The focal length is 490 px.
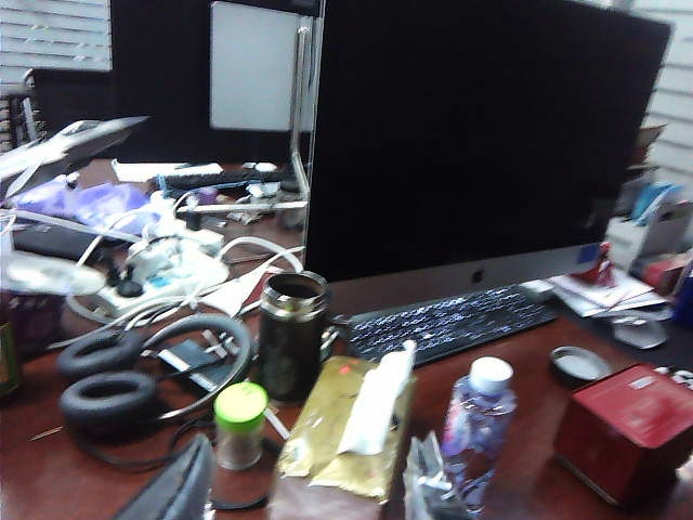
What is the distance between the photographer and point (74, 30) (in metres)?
2.77

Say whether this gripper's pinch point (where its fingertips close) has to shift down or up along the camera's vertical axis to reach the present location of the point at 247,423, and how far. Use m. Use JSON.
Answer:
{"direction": "down", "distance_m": 0.131}

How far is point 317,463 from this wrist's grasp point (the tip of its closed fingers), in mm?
376

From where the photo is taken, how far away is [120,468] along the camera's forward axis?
20.53 inches

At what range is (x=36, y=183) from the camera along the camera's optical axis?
0.61 metres

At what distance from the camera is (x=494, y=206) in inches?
30.33

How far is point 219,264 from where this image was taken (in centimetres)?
89.9

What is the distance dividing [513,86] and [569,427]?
17.67 inches

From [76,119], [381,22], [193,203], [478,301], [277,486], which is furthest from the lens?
[76,119]

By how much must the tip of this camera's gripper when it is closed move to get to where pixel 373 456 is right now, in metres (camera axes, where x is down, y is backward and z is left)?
(0.145, -0.358, -0.028)

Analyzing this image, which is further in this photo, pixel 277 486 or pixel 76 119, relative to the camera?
pixel 76 119

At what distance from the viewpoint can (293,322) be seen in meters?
0.58

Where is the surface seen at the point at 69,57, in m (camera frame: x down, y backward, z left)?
(-1.140, -2.810, 1.609)

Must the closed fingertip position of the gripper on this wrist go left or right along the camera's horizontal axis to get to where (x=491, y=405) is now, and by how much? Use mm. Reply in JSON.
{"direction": "right", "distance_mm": 134}

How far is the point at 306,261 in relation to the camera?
0.65 meters

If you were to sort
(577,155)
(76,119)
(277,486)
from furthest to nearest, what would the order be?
1. (76,119)
2. (577,155)
3. (277,486)

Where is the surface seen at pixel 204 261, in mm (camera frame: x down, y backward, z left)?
(6, -888, 268)

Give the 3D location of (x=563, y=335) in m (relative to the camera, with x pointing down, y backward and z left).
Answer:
(0.139, -0.894, -0.381)

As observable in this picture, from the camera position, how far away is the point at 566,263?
0.94 metres

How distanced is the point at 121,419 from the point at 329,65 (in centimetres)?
44.9

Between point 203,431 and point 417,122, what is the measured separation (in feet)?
1.51

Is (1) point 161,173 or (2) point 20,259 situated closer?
(2) point 20,259

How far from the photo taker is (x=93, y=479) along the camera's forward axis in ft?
1.66

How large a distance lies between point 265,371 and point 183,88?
681 mm

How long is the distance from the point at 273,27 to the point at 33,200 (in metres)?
0.59

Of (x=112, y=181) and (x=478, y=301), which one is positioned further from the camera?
(x=112, y=181)

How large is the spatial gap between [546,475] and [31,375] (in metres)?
0.65
